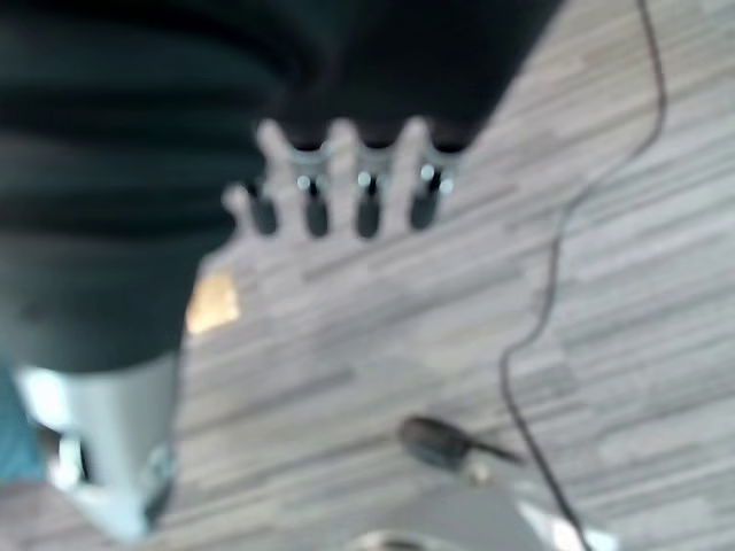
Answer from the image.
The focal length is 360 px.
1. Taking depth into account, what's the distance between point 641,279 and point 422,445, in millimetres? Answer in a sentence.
A straight line from point 641,279 to point 422,445 would be 411 millimetres long.
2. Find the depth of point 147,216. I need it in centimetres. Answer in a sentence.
The distance between the lens and point 147,216 is 9 centimetres.
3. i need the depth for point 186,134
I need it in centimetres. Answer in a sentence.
The distance from the camera to point 186,134 is 8 centimetres.
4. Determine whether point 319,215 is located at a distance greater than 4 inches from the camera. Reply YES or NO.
YES
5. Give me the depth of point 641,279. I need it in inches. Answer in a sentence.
The distance from the camera to point 641,279 is 21 inches.
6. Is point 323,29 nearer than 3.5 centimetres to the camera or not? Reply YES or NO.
NO
